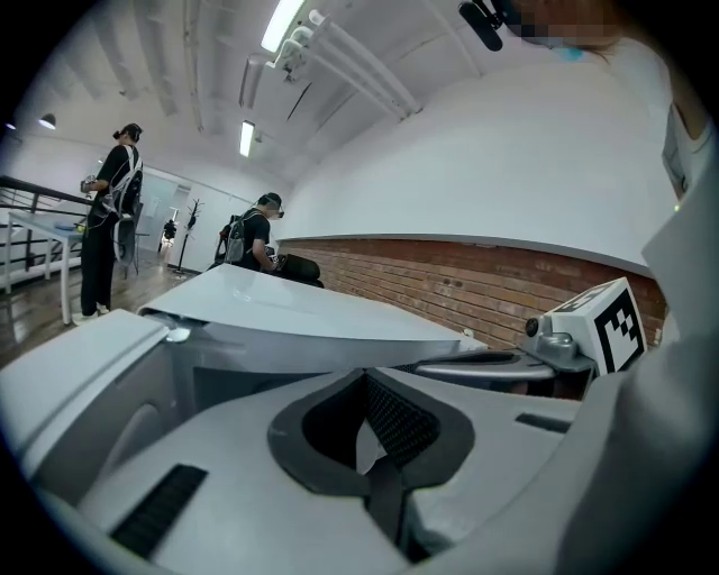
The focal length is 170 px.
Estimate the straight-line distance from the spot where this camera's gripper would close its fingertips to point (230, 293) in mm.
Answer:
138

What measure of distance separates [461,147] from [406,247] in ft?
2.518

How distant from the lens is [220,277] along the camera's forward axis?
16.1cm

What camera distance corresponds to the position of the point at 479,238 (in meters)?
0.719

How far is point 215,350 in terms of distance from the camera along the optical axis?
0.248 ft

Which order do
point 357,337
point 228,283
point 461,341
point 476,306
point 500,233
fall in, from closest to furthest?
point 357,337, point 228,283, point 461,341, point 500,233, point 476,306

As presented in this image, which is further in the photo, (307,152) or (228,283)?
(307,152)

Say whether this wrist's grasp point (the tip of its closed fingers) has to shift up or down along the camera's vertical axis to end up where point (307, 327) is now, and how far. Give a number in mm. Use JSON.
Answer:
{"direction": "up", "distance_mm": 21}

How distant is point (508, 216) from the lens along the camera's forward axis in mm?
591

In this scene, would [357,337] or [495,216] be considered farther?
[495,216]

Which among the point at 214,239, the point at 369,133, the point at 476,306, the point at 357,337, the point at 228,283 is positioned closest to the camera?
the point at 357,337

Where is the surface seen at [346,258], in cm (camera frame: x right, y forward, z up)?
(-13.1, 166.3, 26.0)

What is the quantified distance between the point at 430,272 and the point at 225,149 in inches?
192.69

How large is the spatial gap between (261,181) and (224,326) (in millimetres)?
4703

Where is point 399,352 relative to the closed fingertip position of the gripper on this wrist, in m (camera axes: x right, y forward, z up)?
(0.032, 0.053, -0.015)

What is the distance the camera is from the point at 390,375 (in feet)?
0.310

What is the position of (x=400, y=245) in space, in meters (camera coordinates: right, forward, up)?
(0.295, 1.199, 0.289)

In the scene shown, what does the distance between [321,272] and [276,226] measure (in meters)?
2.744

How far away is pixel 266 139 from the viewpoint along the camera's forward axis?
236.2 centimetres

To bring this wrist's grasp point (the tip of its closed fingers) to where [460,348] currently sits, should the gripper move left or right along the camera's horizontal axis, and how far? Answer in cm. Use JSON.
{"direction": "right", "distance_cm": 15.5}

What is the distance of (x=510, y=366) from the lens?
0.089 metres

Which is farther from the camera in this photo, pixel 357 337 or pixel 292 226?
pixel 292 226

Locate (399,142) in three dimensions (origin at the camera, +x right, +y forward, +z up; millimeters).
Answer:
(358, 1253, 1298)

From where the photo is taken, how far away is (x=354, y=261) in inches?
61.50

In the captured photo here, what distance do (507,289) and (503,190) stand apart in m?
0.478

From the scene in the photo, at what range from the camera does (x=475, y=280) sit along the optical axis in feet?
2.550

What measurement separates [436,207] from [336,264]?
45.34 inches
